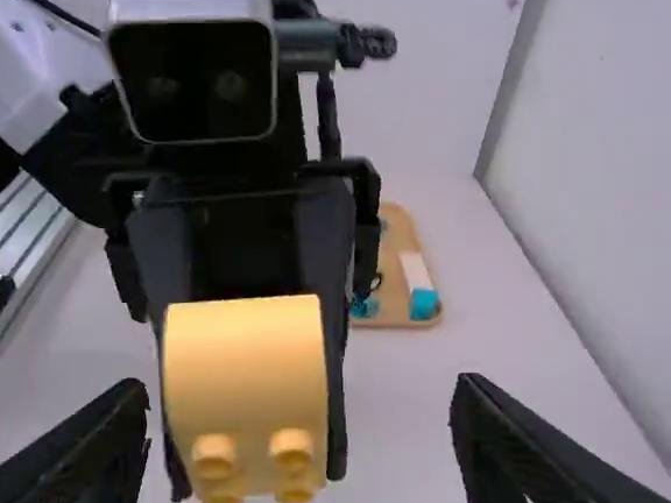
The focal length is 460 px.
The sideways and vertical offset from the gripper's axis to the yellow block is 11 millimetres left and 12 millimetres up.
